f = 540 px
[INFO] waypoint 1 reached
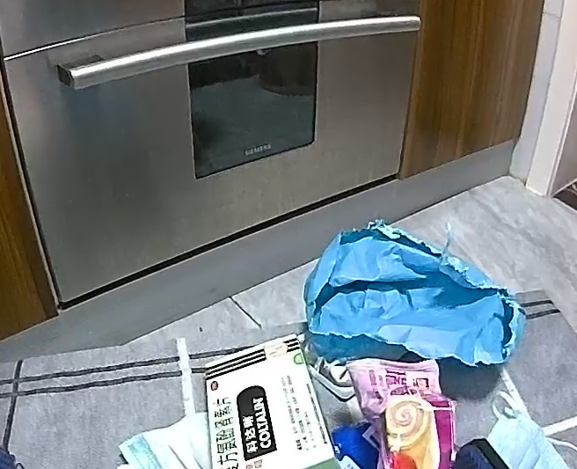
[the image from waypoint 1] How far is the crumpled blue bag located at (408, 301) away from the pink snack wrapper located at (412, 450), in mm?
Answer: 195
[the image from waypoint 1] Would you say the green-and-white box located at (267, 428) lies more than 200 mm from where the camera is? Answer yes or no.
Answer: yes
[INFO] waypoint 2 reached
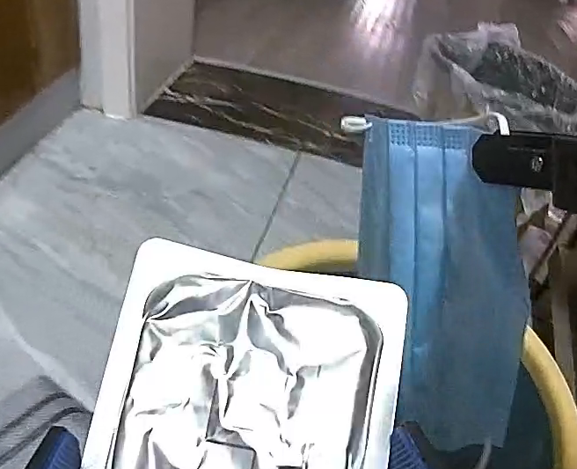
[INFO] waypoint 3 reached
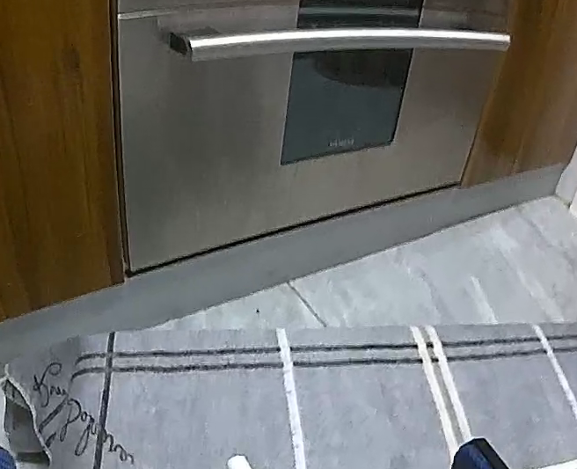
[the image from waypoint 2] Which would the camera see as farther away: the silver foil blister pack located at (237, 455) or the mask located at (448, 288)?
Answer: mask
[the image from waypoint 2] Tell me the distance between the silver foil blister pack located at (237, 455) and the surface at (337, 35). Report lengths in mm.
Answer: 1484
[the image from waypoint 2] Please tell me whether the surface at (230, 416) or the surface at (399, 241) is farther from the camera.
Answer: surface at (399, 241)
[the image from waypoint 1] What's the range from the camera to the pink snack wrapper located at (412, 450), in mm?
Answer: 259
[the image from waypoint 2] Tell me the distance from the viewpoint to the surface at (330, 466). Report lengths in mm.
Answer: 108
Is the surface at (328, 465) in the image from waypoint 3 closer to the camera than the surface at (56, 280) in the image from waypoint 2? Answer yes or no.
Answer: yes
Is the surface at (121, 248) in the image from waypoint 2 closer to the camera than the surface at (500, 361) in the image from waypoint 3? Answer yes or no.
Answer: no
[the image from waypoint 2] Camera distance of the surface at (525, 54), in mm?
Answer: 738
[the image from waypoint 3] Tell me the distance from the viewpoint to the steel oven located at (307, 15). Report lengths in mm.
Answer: 554
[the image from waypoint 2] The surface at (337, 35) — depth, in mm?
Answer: 1453
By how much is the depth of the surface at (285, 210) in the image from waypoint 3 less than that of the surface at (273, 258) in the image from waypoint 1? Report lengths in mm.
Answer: 109
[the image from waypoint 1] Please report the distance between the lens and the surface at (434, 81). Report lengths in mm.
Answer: 858
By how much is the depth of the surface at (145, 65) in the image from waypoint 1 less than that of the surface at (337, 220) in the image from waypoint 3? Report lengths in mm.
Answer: 292
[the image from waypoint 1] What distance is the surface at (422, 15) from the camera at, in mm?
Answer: 767
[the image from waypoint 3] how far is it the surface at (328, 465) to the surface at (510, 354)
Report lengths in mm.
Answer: 203
